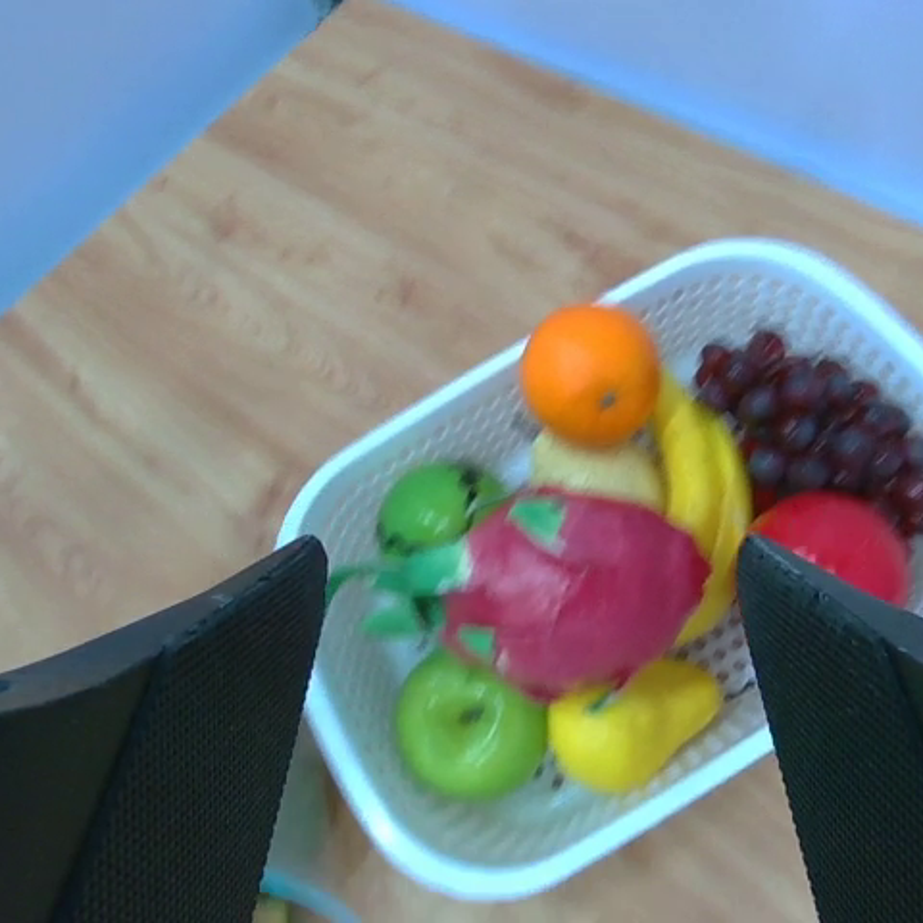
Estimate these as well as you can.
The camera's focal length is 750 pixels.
- After a 11 cm push forward along its pointing axis, is the end effector still shy of the orange?
- yes
- please estimate depth for the pink dragon fruit
Report lengths in cm.
- around 29.9 cm
- how much left or right till im lined up with the pink dragon fruit
Report lengths in cm.
- 1.6 cm to the right
- Do you need to move left to be aligned with the orange?
- no
